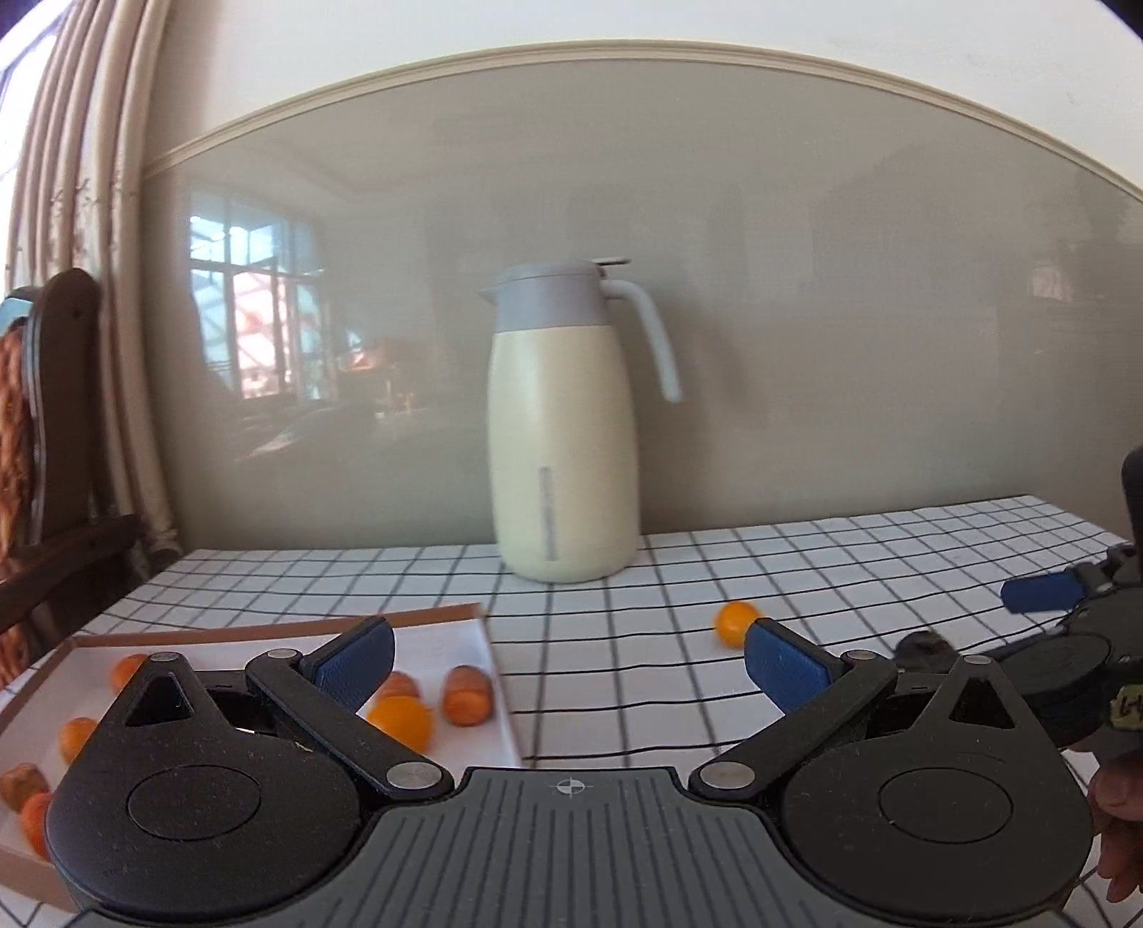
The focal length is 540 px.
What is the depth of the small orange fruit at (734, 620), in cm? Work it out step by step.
Physical size ≈ 3.1 cm
Opposite edges: (724, 642), (745, 601)
Size in the image = sqrt((745 - 724)^2 + (642 - 601)^2) = 46 px
Depth = focal length * physical size / size in the image = 540 * 3.1 / 46 = 36.4 cm
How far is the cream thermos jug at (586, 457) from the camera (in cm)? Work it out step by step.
Physical size ≈ 27.0 cm
Opposite edges: (577, 260), (592, 578)
Size in the image = sqrt((592 - 577)^2 + (578 - 260)^2) = 318 px
Depth = focal length * physical size / size in the image = 540 * 27.0 / 318 = 45.8 cm
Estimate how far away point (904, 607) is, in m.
0.36
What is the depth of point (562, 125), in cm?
49.0
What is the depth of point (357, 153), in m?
0.50
